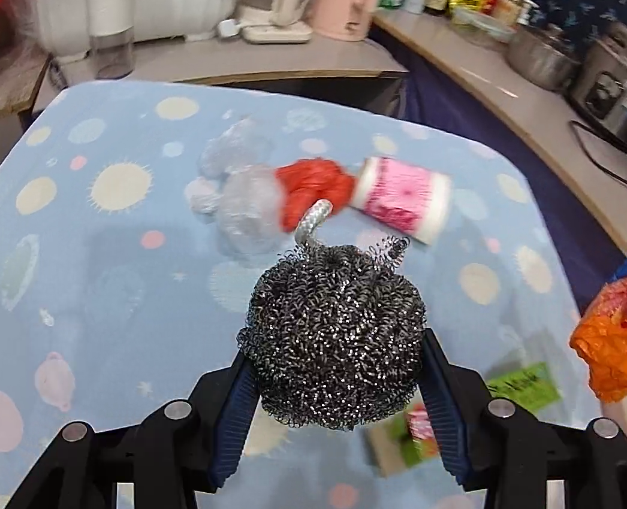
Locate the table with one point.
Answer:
[8, 273]

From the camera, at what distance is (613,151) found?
59.3cm

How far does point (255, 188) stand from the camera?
0.907 feet

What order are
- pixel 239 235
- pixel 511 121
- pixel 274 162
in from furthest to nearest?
pixel 511 121 → pixel 274 162 → pixel 239 235

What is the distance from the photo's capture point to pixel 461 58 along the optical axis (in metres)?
0.648

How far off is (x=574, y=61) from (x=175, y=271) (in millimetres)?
909

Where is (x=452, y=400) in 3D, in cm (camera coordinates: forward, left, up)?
(7.5, -3.1, -3.4)

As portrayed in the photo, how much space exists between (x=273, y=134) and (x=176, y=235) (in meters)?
0.170

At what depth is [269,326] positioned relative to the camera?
9.9 cm

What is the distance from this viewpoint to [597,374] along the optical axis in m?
0.158

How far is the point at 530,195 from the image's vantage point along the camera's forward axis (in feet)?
1.500

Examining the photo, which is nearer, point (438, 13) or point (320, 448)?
point (320, 448)

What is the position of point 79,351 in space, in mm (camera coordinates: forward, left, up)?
(222, 170, -71)

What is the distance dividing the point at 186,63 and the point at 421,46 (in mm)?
460

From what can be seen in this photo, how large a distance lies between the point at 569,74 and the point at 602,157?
0.262m

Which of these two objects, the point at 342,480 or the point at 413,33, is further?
the point at 413,33

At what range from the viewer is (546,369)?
0.257 metres

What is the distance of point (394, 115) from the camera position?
77.5 cm
